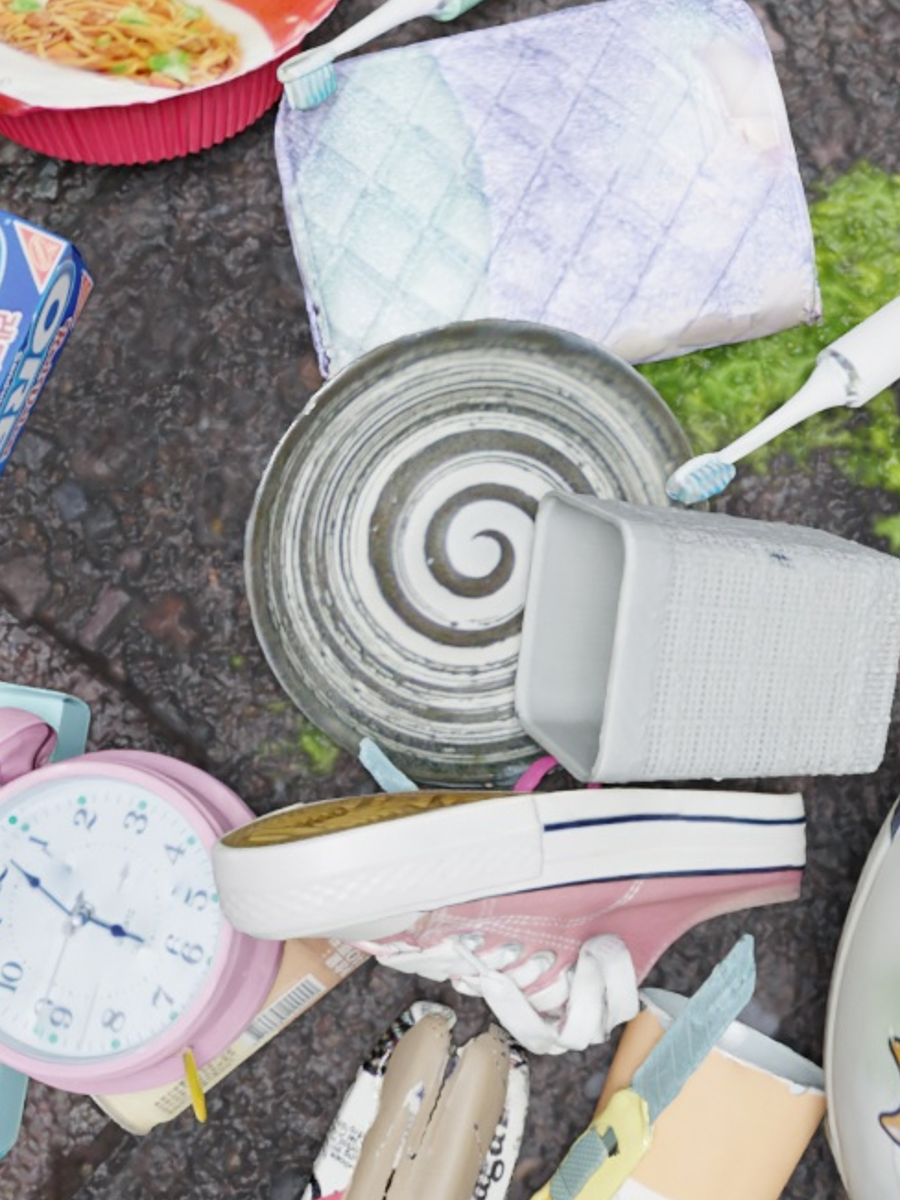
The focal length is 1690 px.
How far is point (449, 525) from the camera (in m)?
0.62
